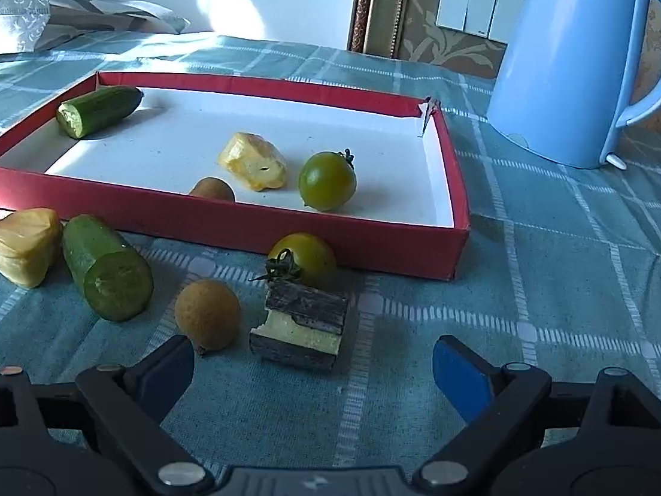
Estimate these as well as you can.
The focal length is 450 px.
the blue kettle at (588, 52) to the yellow fruit chunk at (252, 161) straight line (inches): 13.3
the yellow fruit chunk at (252, 161) len (inches): 1.9
the green tomato at (327, 182)/the blue kettle at (588, 52) farther from lens: blue kettle
the yellow fruit chunk at (252, 161) grip opening (inches): 1.3
closer one (the yellow fruit chunk at (252, 161), the red tray at (223, 220)): red tray
